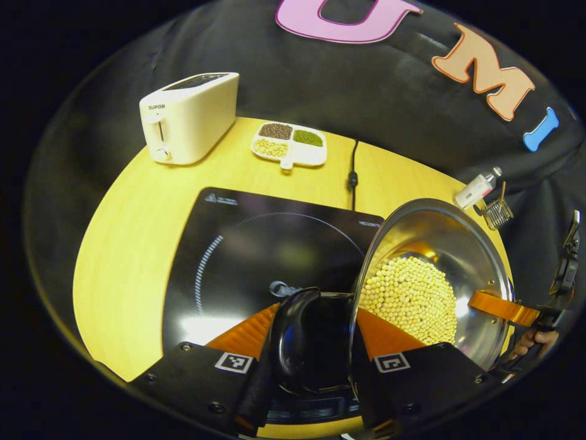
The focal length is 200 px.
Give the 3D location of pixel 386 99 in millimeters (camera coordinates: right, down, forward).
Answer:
(199, -314, 323)

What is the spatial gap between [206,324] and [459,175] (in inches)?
30.14

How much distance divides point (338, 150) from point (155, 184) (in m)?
0.373

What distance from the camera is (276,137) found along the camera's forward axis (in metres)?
0.361

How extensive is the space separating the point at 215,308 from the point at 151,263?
0.121 meters

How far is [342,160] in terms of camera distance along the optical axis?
38.0cm

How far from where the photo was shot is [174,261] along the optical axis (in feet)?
0.577

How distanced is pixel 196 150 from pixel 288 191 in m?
0.174

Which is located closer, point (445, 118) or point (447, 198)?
point (445, 118)

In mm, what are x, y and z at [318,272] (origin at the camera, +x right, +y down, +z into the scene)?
(26, 63, 196)

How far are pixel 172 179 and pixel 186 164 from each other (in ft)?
0.124

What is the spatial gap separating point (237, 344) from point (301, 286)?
0.373 ft

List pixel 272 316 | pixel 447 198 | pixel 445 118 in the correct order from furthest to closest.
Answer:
1. pixel 447 198
2. pixel 445 118
3. pixel 272 316

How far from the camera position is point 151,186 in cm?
25.8

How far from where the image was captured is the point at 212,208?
21.6cm

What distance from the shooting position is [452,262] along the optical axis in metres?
0.179

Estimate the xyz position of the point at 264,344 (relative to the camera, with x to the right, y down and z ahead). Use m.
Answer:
(-0.017, 0.072, 0.081)

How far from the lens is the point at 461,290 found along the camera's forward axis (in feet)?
0.542

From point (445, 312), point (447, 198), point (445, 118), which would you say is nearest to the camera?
point (445, 312)

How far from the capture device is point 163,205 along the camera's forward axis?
24.6 cm

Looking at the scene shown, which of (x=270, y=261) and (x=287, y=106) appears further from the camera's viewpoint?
(x=287, y=106)

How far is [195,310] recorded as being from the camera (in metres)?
0.154

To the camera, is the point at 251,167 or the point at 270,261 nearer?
the point at 270,261
